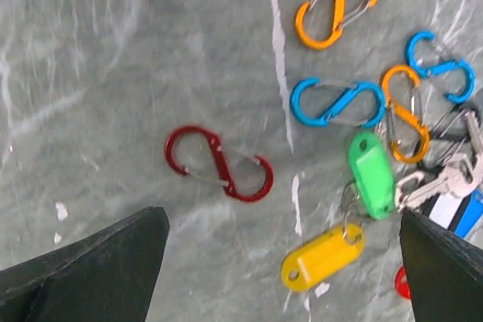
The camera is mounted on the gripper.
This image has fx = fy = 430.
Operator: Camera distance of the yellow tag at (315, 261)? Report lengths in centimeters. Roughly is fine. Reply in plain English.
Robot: The yellow tag at (315, 261) is at a depth of 22 centimetres.
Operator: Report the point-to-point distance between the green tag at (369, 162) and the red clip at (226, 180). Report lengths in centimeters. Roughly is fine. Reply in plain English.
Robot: In the real scene, the green tag at (369, 162) and the red clip at (226, 180) are separated by 7 centimetres, point to point.
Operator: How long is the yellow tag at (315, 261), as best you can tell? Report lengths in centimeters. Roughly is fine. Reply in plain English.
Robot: The longest side of the yellow tag at (315, 261) is approximately 5 centimetres.
